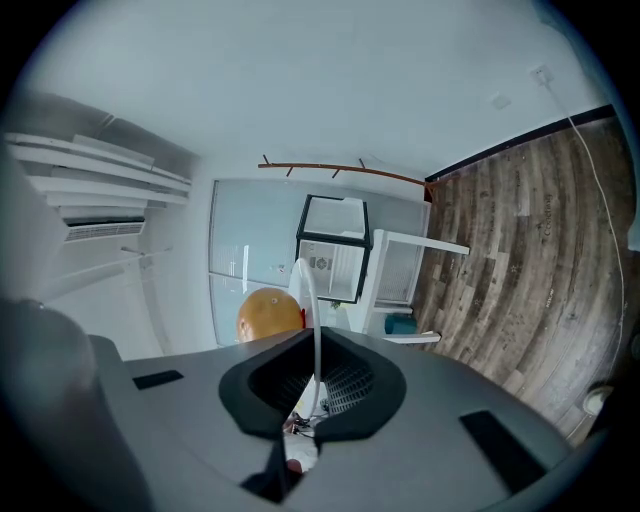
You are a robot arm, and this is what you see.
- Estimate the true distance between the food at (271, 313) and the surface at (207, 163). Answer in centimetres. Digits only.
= 199.5
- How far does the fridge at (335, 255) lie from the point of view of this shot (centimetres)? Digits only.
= 113.0
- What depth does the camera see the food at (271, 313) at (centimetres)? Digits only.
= 11.3
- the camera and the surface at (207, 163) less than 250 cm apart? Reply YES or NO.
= YES
